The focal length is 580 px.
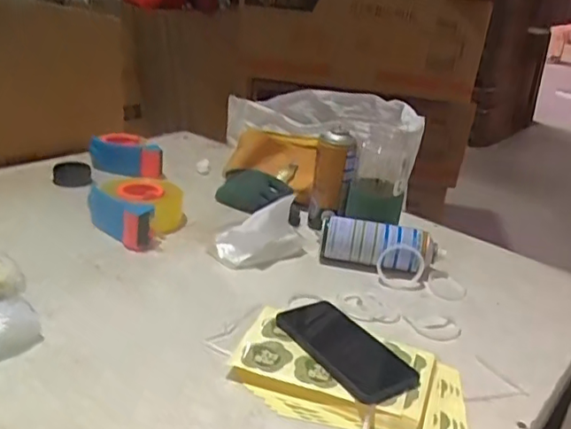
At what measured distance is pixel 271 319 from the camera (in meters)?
0.695

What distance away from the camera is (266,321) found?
0.696 metres

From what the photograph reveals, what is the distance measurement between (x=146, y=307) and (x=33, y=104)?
3.179 feet

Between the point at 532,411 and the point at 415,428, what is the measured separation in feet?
0.492

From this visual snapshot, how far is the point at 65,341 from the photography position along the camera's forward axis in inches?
26.06

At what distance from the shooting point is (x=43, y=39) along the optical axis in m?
1.417

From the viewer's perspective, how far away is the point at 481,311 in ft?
2.734

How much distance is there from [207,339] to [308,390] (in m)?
0.151

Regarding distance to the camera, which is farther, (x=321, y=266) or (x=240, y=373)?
(x=321, y=266)

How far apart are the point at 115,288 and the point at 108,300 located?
3.1 centimetres

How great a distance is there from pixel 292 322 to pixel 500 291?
359 mm

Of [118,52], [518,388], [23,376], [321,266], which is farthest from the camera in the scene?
[118,52]

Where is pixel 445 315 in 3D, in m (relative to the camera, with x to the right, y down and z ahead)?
(0.219, 0.138, 0.798)

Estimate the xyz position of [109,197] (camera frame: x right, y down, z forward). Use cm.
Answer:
(-27.5, -2.7, 91.3)

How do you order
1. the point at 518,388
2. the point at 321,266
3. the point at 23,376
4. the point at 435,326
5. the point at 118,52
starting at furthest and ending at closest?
the point at 118,52 → the point at 321,266 → the point at 435,326 → the point at 518,388 → the point at 23,376

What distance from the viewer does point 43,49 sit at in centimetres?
142.2

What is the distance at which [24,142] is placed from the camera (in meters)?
1.563

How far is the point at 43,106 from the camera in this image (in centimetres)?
150.1

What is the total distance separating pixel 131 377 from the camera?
2.054ft

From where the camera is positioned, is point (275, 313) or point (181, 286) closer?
point (275, 313)

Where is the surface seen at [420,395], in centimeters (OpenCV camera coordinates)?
(13.7, 18.4, 59.4)

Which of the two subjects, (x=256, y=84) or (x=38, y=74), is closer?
(x=38, y=74)

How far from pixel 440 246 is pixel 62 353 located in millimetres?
557
